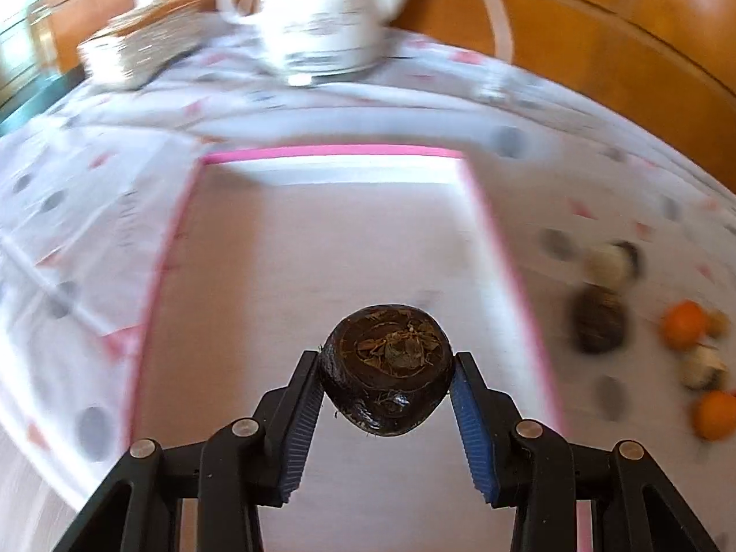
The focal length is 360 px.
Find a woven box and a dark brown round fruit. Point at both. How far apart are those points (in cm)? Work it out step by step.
Woven box: pixel (141, 38), depth ≈ 31.5 cm
Dark brown round fruit: pixel (387, 368), depth ≈ 10.1 cm
Gap in the image plane ≈ 47.0 cm
Depth gap = 31.5 − 10.1 = 21.4 cm
Total distance = √(gap in the image plane² + depth gap²) = √(47.0² + 21.4²) = 51.6 cm
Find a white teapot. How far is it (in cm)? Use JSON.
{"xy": [325, 21], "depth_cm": 29.8}
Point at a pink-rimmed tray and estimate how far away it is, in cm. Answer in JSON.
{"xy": [331, 152], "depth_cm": 23.7}
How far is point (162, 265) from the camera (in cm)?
16.5
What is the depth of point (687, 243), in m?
0.287
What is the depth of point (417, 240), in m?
0.224
